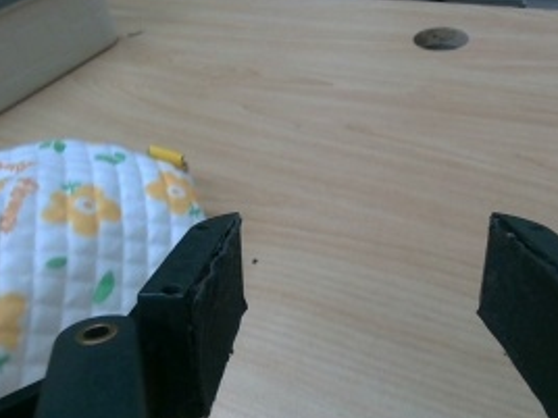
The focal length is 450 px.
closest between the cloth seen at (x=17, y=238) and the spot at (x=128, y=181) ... The cloth seen at (x=17, y=238).
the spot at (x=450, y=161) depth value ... 0.278m.
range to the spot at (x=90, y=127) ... 0.382m.
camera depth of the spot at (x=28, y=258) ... 0.185m.
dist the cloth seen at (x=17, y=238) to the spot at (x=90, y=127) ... 0.214m.
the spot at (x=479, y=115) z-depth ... 0.308m.
